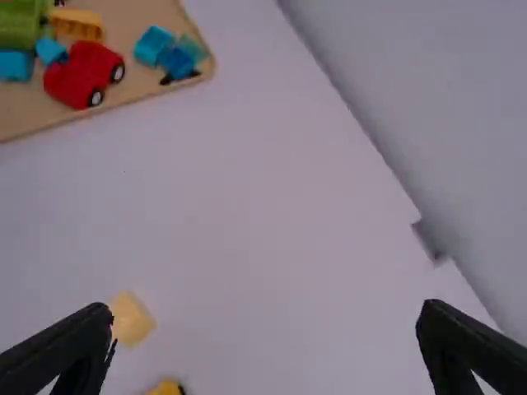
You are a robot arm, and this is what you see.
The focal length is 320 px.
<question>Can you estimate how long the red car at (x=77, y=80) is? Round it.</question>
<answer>Estimated 9 cm.</answer>
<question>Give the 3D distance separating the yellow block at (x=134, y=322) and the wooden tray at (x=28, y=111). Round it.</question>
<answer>~28 cm</answer>
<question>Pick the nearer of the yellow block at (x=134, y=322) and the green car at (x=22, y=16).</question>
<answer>The yellow block is in front.</answer>
